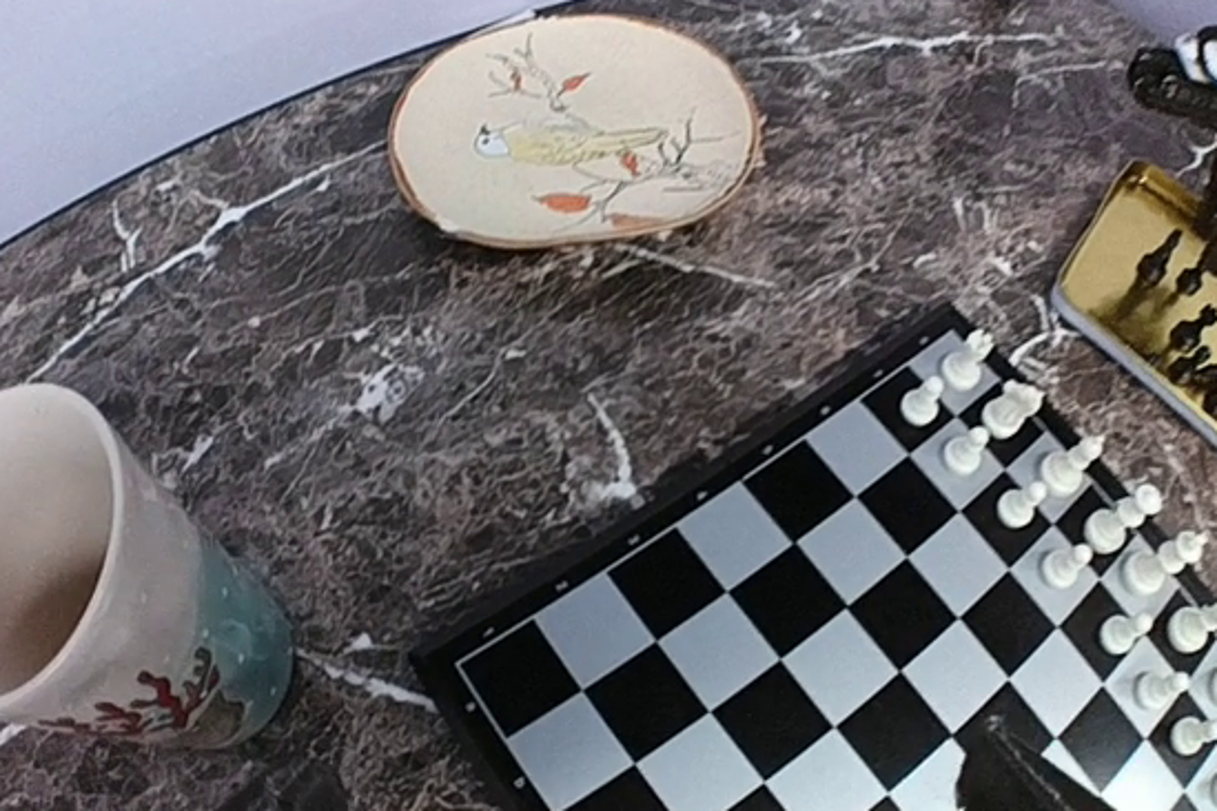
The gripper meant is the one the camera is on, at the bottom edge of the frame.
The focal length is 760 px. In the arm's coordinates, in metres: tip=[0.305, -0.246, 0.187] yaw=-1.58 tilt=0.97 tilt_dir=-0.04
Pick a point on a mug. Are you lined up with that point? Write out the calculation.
Mug: pixel (103, 619)
Where the gripper would land, going straight down: (633, 808)
Gap right in the picture ≈ -0.125 m
Gap up in the picture ≈ 0.027 m
Picture right, in the arm's axes = (cos(yaw), sin(yaw)) = (cos(-1.58), sin(-1.58)) = (-0.009, -1.000)
Picture up, in the arm's axes = (-sin(yaw), cos(yaw)) = (1.000, -0.009)
Move = gap right * picture right + gap up * picture up = -0.125 * (-0.009, -1.000) + 0.027 * (1.000, -0.009) = (0.028, 0.125) m
Target = tip + move = (0.305, -0.246) + (0.028, 0.125) = (0.333, -0.121) m
Distance to move = sqrt(0.028^2 + 0.125^2) = 0.128 m
Lined up (within 0.02 m)? 0.128 >= 0.02, so no
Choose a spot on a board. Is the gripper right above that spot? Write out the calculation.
Board: pixel (717, 707)
Where the gripper would land, going straight down: (633, 808)
Gap right in the picture ≈ 0.029 m
Gap up in the picture ≈ 0.034 m
Picture right, in the arm's axes = (cos(yaw), sin(yaw)) = (cos(-1.58), sin(-1.58)) = (-0.009, -1.000)
Picture up, in the arm's axes = (-sin(yaw), cos(yaw)) = (1.000, -0.009)
Move = gap right * picture right + gap up * picture up = 0.029 * (-0.009, -1.000) + 0.034 * (1.000, -0.009) = (0.034, -0.029) m
Target = tip + move = (0.305, -0.246) + (0.034, -0.029) = (0.339, -0.275) m
Distance to move = sqrt(0.034^2 + (-0.029)^2) = 0.045 m
Lined up (within 0.02 m)? 0.045 >= 0.02, so no
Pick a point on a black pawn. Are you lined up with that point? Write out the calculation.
Black pawn: pixel (1151, 269)
Where the gripper would land, going straight down: (633, 808)
Gap right in the picture ≈ 0.300 m
Gap up in the picture ≈ 0.251 m
Picture right, in the arm's axes = (cos(yaw), sin(yaw)) = (cos(-1.58), sin(-1.58)) = (-0.009, -1.000)
Picture up, in the arm's axes = (-sin(yaw), cos(yaw)) = (1.000, -0.009)
Move = gap right * picture right + gap up * picture up = 0.300 * (-0.009, -1.000) + 0.251 * (1.000, -0.009) = (0.248, -0.302) m
Target = tip + move = (0.305, -0.246) + (0.248, -0.302) = (0.553, -0.548) m
Distance to move = sqrt(0.248^2 + (-0.302)^2) = 0.391 m
Lined up (within 0.02 m)? 0.391 >= 0.02, so no
